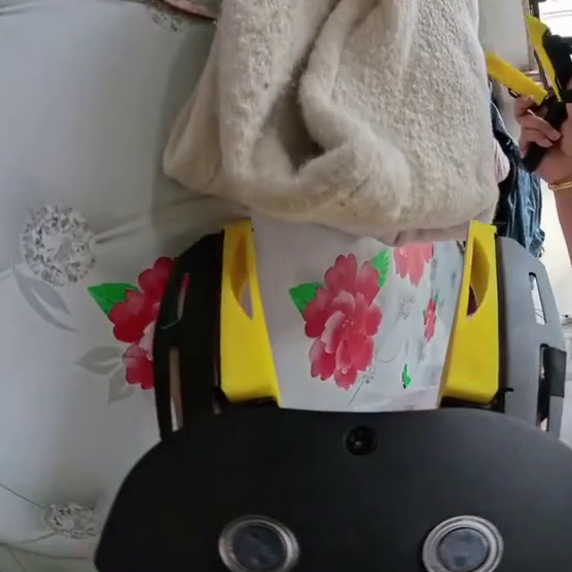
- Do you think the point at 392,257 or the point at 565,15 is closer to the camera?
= point at 392,257
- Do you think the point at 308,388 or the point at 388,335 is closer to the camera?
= point at 308,388
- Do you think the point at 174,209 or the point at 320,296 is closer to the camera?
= point at 174,209
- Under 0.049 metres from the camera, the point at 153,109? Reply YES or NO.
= NO.
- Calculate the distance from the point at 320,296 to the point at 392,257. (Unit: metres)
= 0.130
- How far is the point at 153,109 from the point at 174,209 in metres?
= 0.049
